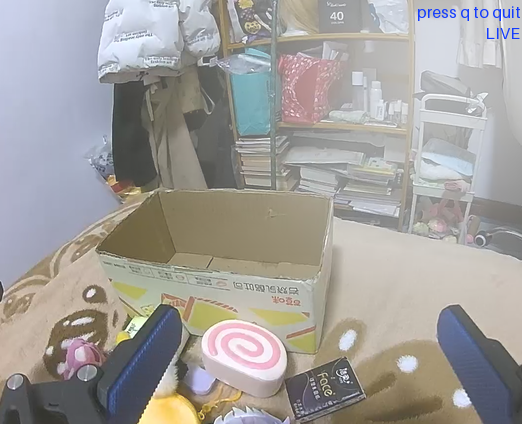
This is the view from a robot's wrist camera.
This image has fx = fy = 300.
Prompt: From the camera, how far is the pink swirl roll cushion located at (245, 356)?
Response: 248 mm

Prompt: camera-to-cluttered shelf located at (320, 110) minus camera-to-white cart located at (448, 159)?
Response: 236 mm

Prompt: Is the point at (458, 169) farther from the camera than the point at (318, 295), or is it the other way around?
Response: the point at (458, 169)

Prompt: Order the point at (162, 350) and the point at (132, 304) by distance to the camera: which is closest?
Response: the point at (162, 350)

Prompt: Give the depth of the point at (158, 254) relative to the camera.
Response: 425 mm

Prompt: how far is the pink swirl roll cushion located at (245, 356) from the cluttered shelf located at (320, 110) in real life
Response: 964 mm

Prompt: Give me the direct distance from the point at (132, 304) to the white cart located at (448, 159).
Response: 919 mm

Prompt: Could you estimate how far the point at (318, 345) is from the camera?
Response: 289 mm

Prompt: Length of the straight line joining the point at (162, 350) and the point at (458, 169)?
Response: 936 mm

